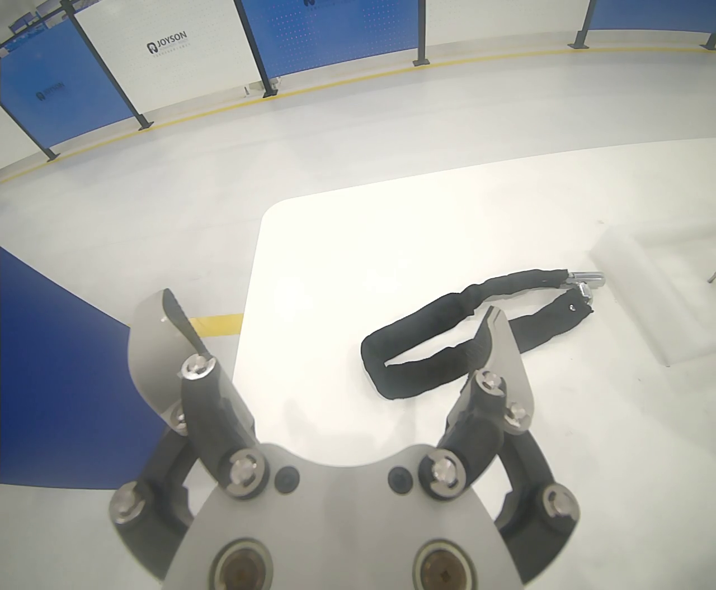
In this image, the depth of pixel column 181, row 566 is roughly 4.8 cm.
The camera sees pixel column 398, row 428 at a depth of 26.2 cm.
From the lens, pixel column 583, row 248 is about 34.3 cm away.
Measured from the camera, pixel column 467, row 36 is 217.6 cm away.
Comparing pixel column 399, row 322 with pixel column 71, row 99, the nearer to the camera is pixel column 399, row 322.
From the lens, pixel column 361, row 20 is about 209.6 cm away.
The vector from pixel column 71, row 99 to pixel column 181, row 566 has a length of 411.5 cm.
